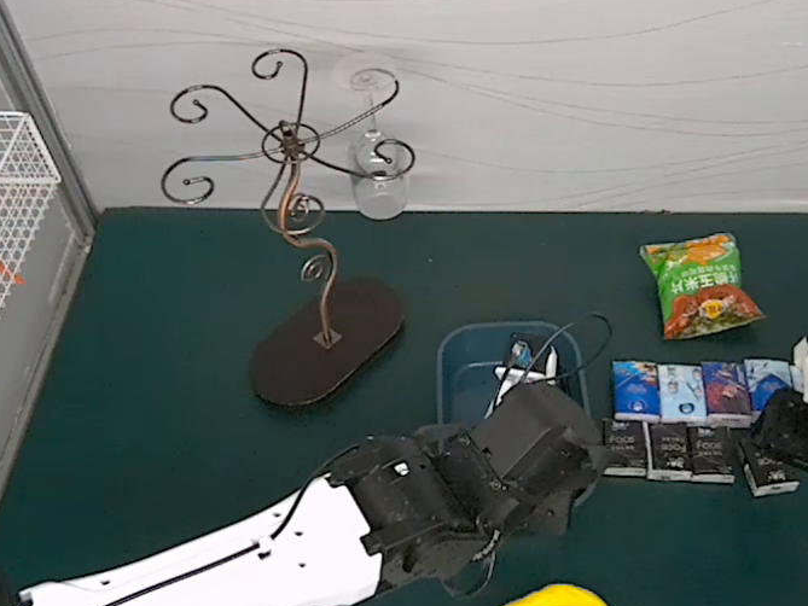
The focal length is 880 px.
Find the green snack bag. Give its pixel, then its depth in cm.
(701, 286), 109.9 cm
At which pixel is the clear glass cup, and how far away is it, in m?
(378, 192), 1.014 m
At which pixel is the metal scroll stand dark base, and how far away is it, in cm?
(292, 140), 86.2 cm
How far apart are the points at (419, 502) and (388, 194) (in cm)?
54.5
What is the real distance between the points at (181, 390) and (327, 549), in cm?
62.4
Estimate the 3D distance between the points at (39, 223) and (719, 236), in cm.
80.0
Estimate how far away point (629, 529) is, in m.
0.947
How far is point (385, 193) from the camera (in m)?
1.011
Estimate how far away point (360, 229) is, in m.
1.011
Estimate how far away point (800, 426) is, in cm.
84.2
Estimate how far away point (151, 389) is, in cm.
105.1
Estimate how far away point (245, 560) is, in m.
0.473
